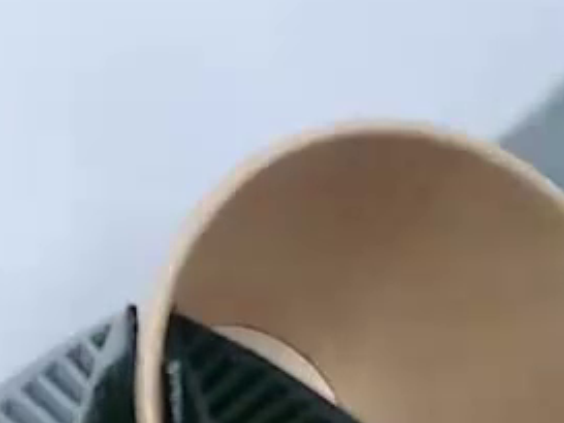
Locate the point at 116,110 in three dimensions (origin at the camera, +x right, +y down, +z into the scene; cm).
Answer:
(-9.7, -6.0, 54.3)

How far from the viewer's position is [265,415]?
0.107 m

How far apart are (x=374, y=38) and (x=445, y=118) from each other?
0.342 feet

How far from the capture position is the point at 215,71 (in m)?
0.577

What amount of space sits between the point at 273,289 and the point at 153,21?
0.387 meters

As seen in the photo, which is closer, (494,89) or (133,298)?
(133,298)

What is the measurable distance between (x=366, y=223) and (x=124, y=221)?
0.414 metres

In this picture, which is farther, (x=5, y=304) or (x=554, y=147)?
(x=554, y=147)

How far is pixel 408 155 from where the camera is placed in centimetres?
15.7

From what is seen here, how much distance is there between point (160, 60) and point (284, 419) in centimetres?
46.4

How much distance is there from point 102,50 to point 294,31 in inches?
5.47

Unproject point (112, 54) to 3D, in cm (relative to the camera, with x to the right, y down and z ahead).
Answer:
(-9.8, -9.0, 53.0)

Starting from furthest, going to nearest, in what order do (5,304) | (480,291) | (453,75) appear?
(453,75) > (5,304) > (480,291)

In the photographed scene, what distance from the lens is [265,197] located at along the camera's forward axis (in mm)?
160

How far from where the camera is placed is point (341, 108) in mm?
653

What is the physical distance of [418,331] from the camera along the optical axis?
182 mm

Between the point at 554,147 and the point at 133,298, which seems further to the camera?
the point at 554,147

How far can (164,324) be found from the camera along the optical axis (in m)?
0.125

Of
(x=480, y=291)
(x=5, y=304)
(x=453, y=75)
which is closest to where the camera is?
(x=480, y=291)

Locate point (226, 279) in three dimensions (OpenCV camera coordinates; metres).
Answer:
(-0.011, 0.013, 0.176)

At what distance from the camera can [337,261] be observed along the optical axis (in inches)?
7.00

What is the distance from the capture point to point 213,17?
564 millimetres

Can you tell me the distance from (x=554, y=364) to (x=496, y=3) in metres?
0.595
